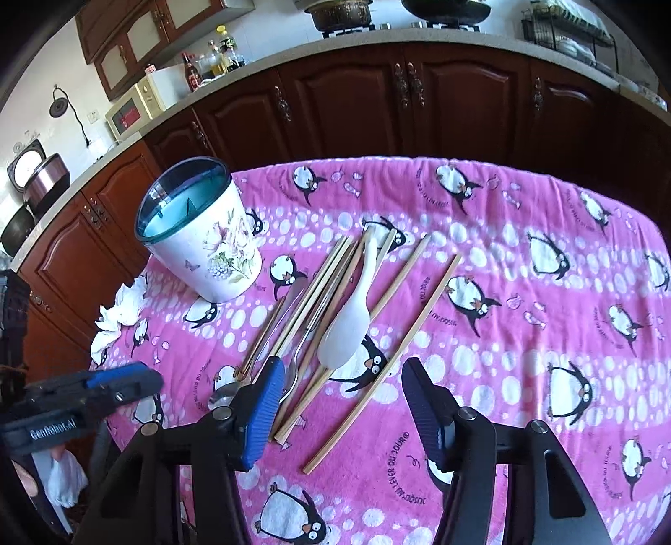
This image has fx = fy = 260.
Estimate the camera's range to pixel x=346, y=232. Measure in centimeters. 29.5 cm.
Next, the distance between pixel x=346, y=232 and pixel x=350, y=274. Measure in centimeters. roughly 7.0 cm
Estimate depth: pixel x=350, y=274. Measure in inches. Approximately 9.9 in.
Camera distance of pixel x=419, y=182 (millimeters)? Somewhere near 264 mm.
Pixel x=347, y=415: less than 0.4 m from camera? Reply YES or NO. YES
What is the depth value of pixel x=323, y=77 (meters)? Maybe 0.590 m.
